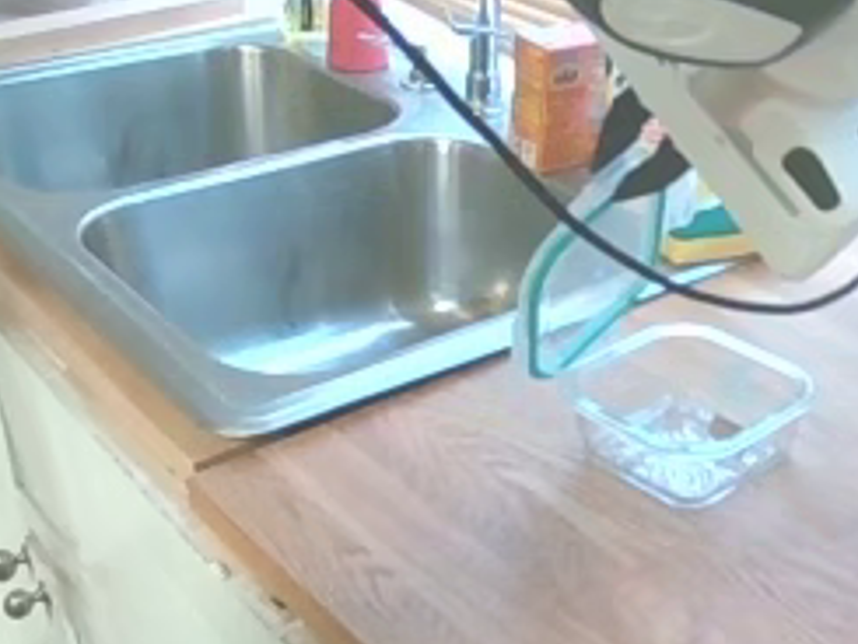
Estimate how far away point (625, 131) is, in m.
0.699
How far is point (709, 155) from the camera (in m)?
0.646
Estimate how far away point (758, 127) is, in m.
0.573
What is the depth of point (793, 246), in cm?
64.0
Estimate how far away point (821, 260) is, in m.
0.623
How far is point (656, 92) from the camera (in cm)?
64.7
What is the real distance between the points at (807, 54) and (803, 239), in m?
0.119
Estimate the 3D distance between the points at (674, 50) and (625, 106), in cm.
19.5
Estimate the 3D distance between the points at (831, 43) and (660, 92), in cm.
14.4
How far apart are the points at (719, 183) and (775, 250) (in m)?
0.041
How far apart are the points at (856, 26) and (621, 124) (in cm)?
21.7
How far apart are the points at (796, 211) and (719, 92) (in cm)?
8.1
